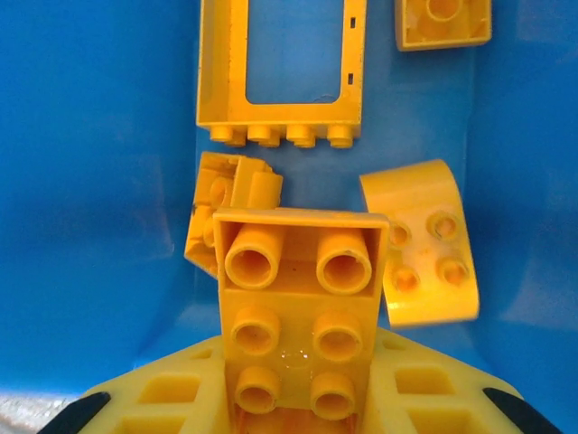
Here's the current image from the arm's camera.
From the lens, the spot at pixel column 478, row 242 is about 0.141 m away.
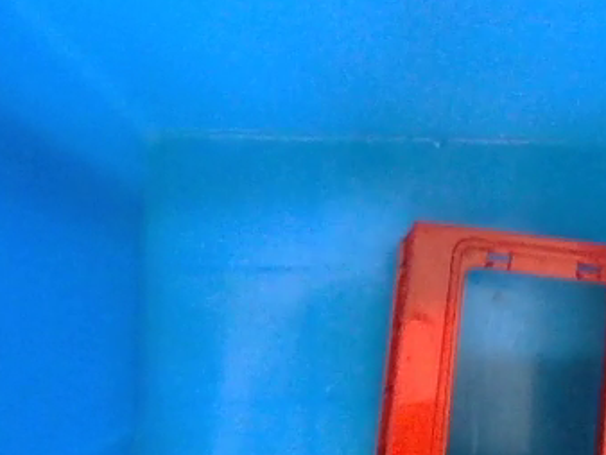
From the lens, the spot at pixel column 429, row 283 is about 0.148 m away.
